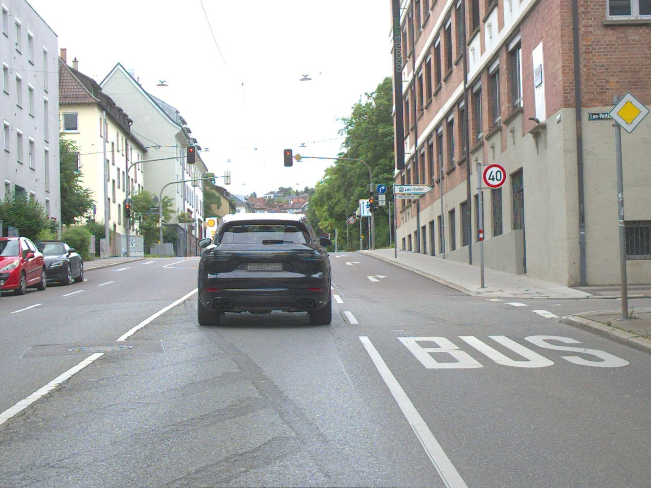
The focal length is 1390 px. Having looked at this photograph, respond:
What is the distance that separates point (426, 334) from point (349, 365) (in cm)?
414

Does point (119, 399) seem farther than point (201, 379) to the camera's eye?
No

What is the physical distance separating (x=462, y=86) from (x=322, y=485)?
4716cm

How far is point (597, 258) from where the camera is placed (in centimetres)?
3141

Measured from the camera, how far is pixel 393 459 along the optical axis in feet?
29.7

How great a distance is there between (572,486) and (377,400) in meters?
3.88

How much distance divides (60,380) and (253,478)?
5.42 m

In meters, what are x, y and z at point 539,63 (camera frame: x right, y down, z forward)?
(5.57, -4.66, 36.34)

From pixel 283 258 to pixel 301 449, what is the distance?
1011 cm

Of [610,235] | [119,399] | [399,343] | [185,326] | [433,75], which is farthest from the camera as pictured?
[433,75]

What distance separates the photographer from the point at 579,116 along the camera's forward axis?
31.5 m

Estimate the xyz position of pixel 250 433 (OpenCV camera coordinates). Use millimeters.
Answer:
(-540, 1357, 10035)

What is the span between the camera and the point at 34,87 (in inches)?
2736

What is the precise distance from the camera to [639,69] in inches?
1246

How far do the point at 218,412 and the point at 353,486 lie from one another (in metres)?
3.28

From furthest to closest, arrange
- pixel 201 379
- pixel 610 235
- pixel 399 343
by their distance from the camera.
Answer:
pixel 610 235, pixel 399 343, pixel 201 379

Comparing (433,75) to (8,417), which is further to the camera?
(433,75)

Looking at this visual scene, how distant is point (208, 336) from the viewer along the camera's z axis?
1881 centimetres

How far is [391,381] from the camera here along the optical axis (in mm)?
13387

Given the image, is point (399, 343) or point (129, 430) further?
point (399, 343)

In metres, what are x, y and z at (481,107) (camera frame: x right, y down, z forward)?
(5.38, -4.66, 48.16)

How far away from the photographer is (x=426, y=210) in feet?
232

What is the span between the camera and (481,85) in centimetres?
4815
